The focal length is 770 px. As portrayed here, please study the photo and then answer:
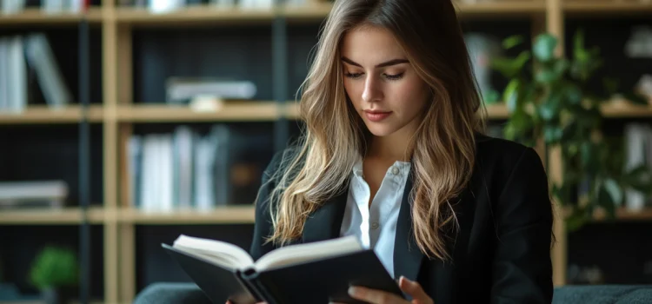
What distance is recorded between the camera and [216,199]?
10.3ft

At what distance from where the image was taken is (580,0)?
9.92ft

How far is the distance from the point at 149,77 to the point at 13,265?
104 centimetres

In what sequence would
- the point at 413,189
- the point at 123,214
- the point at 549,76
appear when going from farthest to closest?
the point at 123,214
the point at 549,76
the point at 413,189

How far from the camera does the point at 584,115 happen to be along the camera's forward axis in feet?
8.34

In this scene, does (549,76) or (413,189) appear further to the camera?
(549,76)

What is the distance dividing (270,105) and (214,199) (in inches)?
17.7

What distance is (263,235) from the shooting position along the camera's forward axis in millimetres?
1707

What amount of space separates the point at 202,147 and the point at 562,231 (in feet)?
4.81

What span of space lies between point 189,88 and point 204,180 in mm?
383

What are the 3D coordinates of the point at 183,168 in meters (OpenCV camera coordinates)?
(-0.57, 0.06, 3.09)

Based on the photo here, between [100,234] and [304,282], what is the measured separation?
2363 millimetres

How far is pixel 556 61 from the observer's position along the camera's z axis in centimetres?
257

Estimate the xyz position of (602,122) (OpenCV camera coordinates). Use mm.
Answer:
(1179, -128, 3264)

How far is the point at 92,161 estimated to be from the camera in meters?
3.42

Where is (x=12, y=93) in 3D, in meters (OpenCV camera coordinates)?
(-1.27, -0.24, 3.11)

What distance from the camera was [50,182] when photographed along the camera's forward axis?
10.7ft

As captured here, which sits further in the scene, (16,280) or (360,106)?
(16,280)

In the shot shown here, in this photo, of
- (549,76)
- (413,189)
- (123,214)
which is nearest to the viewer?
(413,189)

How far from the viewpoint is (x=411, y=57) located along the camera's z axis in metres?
1.47

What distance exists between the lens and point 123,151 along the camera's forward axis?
3211 millimetres

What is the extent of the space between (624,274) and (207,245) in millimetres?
2488

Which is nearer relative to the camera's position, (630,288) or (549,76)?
(630,288)
